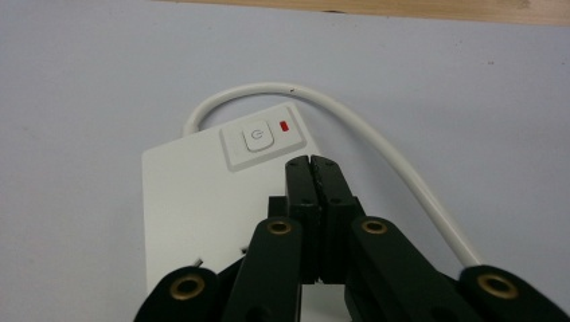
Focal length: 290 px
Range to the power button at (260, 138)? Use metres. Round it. 0.14 m
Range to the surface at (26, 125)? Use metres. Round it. 0.21 m
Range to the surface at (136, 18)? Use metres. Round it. 0.28 m
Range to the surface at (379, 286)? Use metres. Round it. 0.06 m
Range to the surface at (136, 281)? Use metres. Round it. 0.14 m
